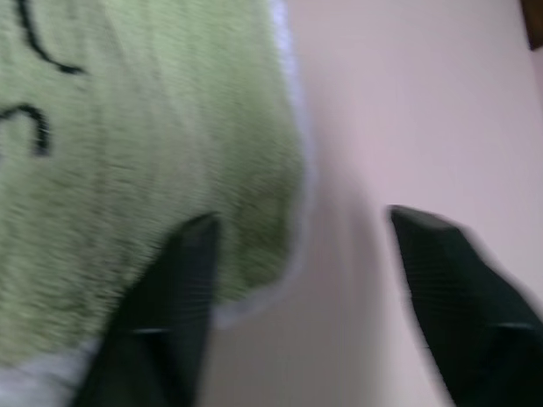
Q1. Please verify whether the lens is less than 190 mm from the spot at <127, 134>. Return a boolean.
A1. True

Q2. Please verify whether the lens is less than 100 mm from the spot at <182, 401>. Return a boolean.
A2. True

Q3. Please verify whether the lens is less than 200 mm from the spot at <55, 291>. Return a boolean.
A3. True

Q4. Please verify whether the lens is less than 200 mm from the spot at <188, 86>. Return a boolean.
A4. True

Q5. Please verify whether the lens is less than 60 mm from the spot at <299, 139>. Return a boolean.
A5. False

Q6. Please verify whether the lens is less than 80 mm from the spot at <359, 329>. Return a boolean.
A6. False

